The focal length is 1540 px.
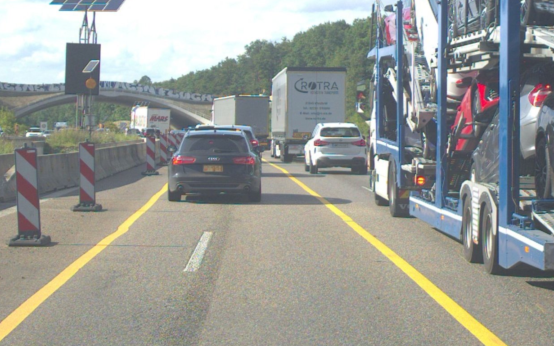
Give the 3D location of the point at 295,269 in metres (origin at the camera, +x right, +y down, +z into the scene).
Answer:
(0.20, 1.02, 16.33)

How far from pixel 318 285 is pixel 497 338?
371 centimetres

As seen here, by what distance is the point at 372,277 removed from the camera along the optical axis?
1546 cm

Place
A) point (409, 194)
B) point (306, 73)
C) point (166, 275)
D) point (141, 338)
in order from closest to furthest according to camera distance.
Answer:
1. point (141, 338)
2. point (166, 275)
3. point (409, 194)
4. point (306, 73)

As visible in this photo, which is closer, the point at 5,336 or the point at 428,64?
the point at 5,336

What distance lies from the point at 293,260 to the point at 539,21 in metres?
4.72

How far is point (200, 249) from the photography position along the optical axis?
1876 cm

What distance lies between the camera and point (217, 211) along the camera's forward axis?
27240mm

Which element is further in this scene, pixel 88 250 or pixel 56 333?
pixel 88 250

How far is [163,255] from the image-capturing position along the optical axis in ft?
59.0

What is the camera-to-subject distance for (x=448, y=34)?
23.6 meters

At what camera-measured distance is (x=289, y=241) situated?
20.2 meters

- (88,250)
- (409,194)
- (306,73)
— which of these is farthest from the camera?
(306,73)

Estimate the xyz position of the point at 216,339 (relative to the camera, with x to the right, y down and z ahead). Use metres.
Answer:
(-0.44, 1.18, 11.05)

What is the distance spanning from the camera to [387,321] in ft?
40.0

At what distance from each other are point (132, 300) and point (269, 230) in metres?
9.30

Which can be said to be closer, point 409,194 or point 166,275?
point 166,275

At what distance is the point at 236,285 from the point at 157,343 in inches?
157

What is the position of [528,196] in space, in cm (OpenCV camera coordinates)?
(231, 22, 1414)

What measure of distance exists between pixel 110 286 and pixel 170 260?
297 cm

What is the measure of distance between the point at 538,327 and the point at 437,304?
162 cm

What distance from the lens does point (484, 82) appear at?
20014 millimetres

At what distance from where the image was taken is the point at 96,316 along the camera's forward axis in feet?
40.1
